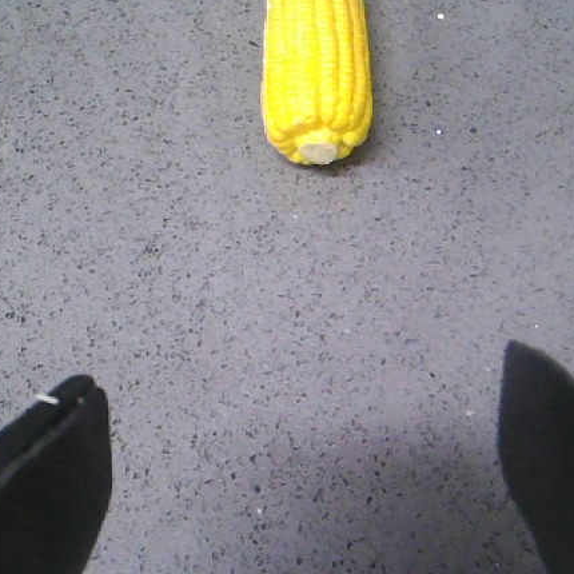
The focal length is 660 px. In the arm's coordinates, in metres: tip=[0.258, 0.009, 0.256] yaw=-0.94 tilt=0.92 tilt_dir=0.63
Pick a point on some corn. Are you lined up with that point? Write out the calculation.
Corn: at (317, 79)
Going straight down, the gripper lands at: (314, 539)
Error right in the image ≈ 0.006 m
Error up in the image ≈ 0.180 m
Image right, in the arm's axes = (cos(yaw), sin(yaw)) = (cos(-0.94), sin(-0.94)) = (0.590, -0.808)
Image up, in the arm's axes = (-sin(yaw), cos(yaw)) = (0.808, 0.590)
Move = error right * image right + error up * image up = 0.006 * (0.590, -0.808) + 0.180 * (0.808, 0.590) = (0.149, 0.101) m
New position = tip + move = (0.258, 0.009) + (0.149, 0.101) = (0.407, 0.110) m
Distance to move = sqrt(0.149^2 + 0.101^2) = 0.180 m
Lined up (within 0.02 m)? 0.180 >= 0.02, so no
